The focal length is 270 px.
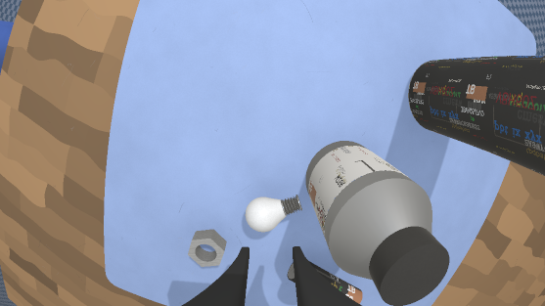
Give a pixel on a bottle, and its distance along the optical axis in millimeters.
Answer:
[376,222], 96 millimeters

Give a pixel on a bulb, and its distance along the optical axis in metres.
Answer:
(269,212), 0.168 metres

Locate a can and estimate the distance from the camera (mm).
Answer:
[504, 108], 81 mm

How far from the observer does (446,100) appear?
0.407 ft

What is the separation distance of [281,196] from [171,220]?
0.087 metres

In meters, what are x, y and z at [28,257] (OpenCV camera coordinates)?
(-0.298, 0.130, 0.209)

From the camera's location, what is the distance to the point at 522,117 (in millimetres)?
71

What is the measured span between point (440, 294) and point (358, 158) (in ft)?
0.773

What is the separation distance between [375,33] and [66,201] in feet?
0.957

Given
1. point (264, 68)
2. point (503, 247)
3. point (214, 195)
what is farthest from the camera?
point (503, 247)

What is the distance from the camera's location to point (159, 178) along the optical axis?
0.600 ft

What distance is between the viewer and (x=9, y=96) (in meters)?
0.162

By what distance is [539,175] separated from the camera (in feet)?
0.652

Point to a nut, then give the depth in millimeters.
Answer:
(207,255), 194 millimeters

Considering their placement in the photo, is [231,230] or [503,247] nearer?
[231,230]

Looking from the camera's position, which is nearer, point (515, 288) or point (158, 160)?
point (158, 160)

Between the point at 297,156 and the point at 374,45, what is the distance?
0.094 metres

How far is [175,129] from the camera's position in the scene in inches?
6.86

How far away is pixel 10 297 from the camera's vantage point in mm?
235

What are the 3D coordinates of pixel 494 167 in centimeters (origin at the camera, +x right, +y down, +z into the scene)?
(21.0, 1.4, 19.0)

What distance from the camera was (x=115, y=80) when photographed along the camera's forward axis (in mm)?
166
